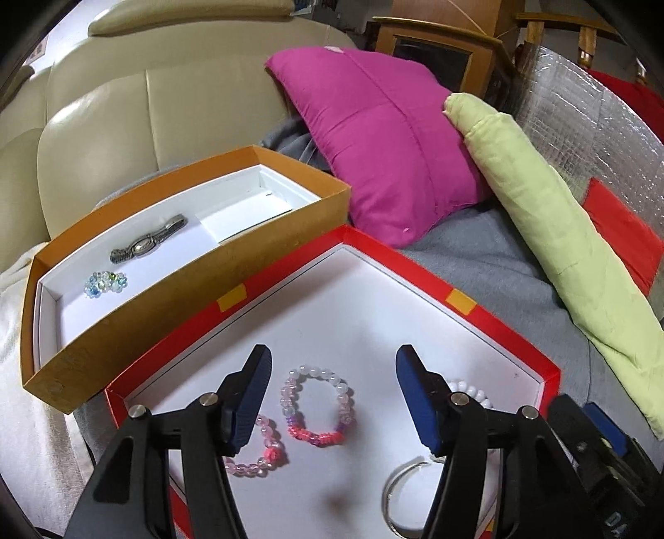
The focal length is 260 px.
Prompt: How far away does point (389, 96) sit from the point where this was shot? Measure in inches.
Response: 11.0 in

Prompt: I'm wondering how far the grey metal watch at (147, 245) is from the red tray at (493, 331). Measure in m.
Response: 0.369 m

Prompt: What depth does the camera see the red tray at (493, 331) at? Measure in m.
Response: 0.194 m

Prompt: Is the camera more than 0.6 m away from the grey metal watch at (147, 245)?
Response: no

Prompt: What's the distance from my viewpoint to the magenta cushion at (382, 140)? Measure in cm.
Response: 27.2 cm

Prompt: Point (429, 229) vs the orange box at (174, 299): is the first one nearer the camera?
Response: no

